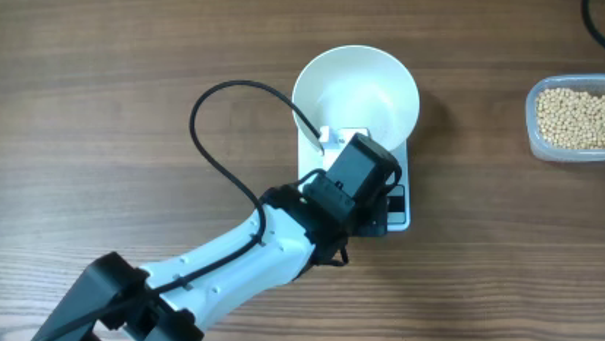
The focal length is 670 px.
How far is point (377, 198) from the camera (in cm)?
78.1
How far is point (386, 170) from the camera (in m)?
0.675
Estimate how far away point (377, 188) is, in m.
0.685
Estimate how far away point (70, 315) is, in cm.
45.1
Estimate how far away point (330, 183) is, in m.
0.667
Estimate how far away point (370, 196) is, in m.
0.688
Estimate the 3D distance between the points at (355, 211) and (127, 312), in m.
0.318
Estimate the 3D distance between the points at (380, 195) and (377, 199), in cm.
0.6
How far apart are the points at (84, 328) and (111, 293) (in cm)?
3.1
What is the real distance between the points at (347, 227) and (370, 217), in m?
0.093
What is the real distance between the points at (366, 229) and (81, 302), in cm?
40.4
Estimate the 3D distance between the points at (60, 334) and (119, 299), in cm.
4.6
